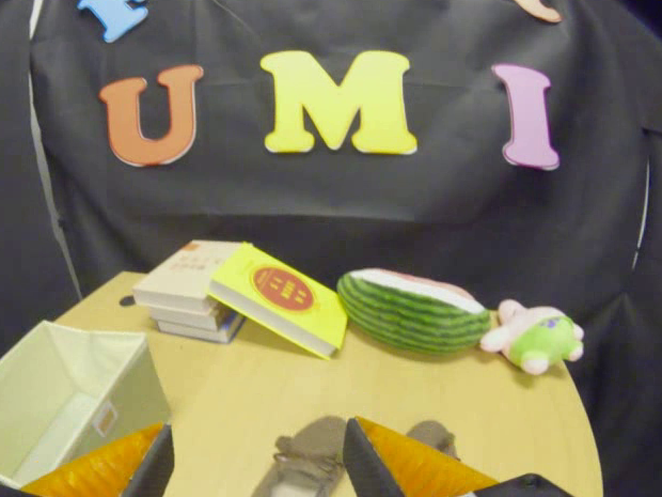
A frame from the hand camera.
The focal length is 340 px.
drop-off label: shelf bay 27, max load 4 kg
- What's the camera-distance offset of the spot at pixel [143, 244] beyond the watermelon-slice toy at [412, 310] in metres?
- 0.311m.
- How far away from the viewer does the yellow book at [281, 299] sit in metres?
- 0.613m.
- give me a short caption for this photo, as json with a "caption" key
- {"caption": "a robot gripper over a table of books, toys and shoes"}
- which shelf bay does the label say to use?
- shelf bay 27
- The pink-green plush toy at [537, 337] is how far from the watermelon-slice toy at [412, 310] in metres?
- 0.243m.
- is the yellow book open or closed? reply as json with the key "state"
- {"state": "closed"}
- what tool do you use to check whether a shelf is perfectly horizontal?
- a spirit level
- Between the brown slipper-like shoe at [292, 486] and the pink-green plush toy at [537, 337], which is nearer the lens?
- The brown slipper-like shoe.
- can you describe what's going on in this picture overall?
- a light wooden table holds some books, a watermelon-slice toy, a small plush, a pale bin and a pair of brown shoes. behind it hangs a dark cloth with big colorful letters on it. orange-and-black gripper fingers poke in at the bottom of the view.
